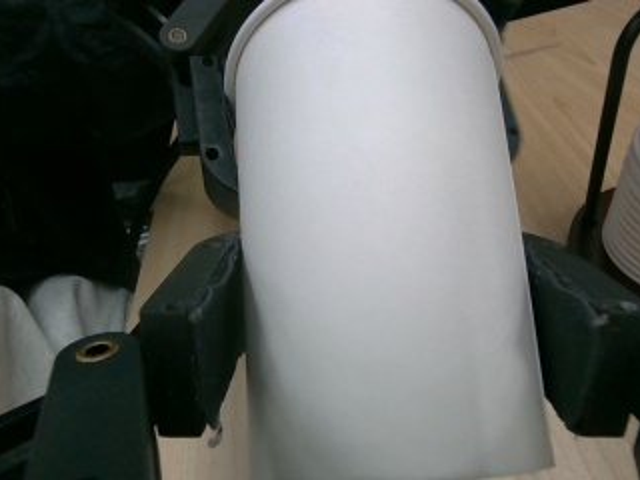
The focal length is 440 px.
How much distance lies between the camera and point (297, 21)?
8.6 centimetres

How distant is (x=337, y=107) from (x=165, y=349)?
1.97 inches

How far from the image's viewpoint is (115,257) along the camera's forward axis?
0.357m

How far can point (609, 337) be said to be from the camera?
6.3 cm

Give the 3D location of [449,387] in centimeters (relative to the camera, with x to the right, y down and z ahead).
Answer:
(2.0, 2.3, 6.8)

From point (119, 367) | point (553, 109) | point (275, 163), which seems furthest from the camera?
point (553, 109)

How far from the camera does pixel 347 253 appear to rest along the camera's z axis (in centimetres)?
7.3

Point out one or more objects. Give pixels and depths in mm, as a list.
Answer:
- cup (387, 241): 72 mm

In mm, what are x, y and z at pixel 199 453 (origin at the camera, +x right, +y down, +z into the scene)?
(-60, 107, 220)

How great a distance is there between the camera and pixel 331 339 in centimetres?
7.1

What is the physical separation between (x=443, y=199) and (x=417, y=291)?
1.7cm

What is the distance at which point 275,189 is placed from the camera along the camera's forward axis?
3.23 inches

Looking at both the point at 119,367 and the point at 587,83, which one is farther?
the point at 587,83

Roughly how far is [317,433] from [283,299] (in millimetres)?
23

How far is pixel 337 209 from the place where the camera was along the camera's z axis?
2.96 inches

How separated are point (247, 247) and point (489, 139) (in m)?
0.052

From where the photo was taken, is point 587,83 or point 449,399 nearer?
point 449,399

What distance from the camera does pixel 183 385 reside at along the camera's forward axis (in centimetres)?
6.8
